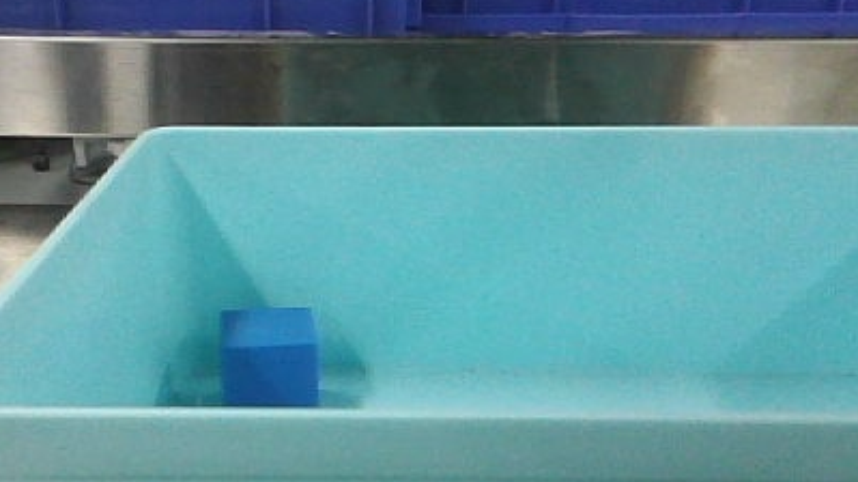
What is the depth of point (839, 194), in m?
0.407
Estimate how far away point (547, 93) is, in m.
0.620
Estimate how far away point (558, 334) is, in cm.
42.6
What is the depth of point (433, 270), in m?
0.421
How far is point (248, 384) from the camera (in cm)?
38.0
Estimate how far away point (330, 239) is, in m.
0.419
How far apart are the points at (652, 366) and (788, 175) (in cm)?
8.9
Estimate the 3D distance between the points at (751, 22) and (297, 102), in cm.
36.7
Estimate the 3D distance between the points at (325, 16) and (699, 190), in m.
0.362
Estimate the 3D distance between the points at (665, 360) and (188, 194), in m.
0.203
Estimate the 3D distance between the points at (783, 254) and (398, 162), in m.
0.156
